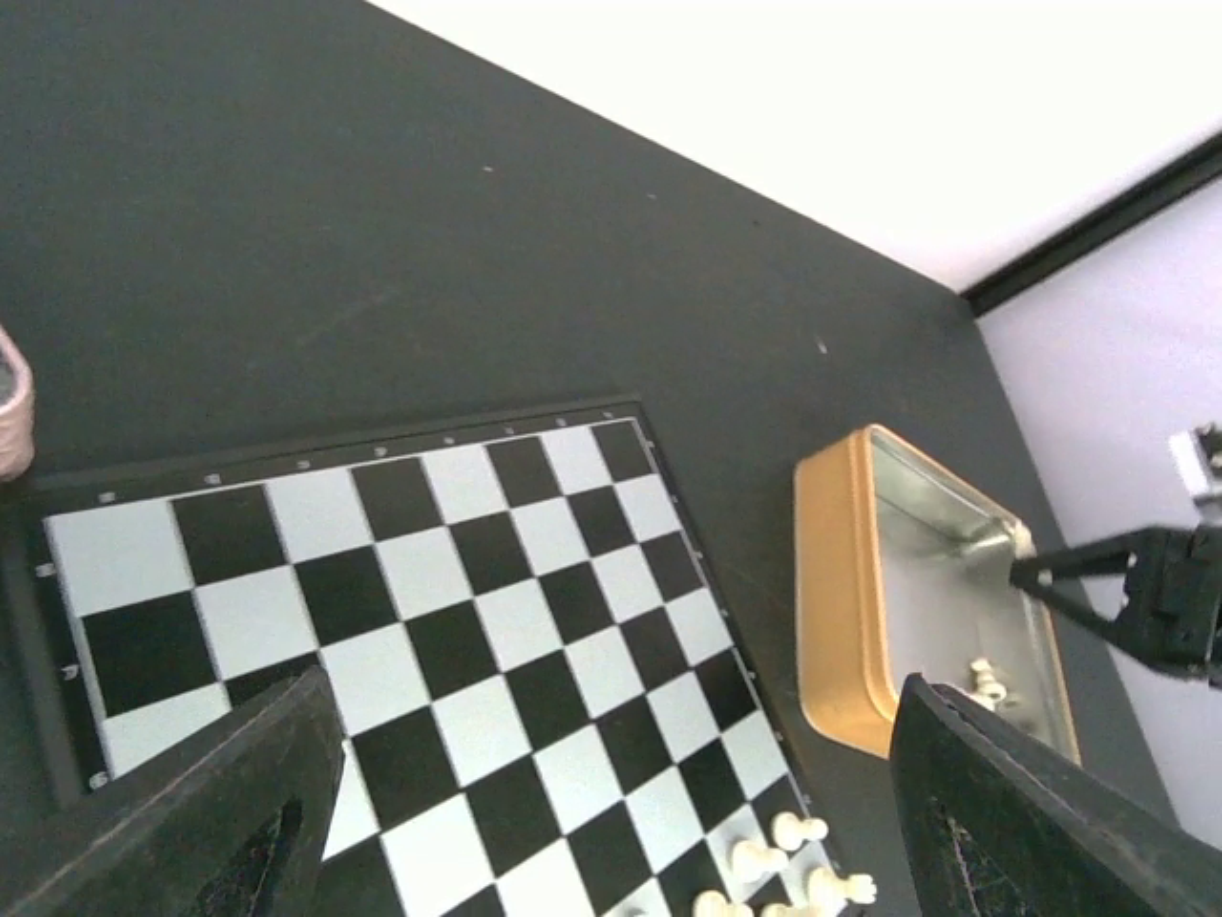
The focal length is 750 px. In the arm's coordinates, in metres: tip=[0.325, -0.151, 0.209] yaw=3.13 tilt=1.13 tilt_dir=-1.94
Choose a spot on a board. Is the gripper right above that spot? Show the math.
Board: pixel (566, 749)
Spot straight below the gripper: (260, 839)
Error right in the image ≈ 0.107 m
Error up in the image ≈ 0.040 m
Image right, in the arm's axes = (cos(yaw), sin(yaw)) = (cos(3.13), sin(3.13)) = (-1.000, 0.012)
Image up, in the arm's axes = (-sin(yaw), cos(yaw)) = (-0.012, -1.000)
Move = error right × image right + error up × image up = 0.107 × (-1.000, 0.012) + 0.040 × (-0.012, -1.000) = (-0.107, -0.039) m
Goal = tip + move = (0.325, -0.151) + (-0.107, -0.039) = (0.218, -0.190) m
Length of the move = √((-0.107)² + (-0.039)²) = 0.114 m
Lined up (within 0.02 m)? 0.114 ≥ 0.02, so no
